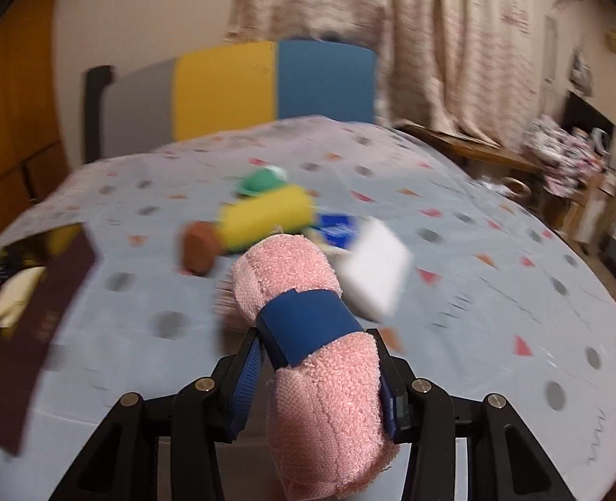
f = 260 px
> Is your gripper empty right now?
No, it is holding something.
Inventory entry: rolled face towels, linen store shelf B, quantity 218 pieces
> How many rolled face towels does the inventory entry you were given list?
218 pieces
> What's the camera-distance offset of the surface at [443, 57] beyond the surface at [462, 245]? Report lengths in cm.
45.4 cm
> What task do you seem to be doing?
Picking up a rolled pink cloth
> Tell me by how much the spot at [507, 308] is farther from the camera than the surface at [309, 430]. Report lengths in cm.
15.1 cm
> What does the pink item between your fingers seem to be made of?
It seems to be made of fluffy terry cloth, like a towel.
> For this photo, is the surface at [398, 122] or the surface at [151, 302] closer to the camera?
The surface at [151, 302]
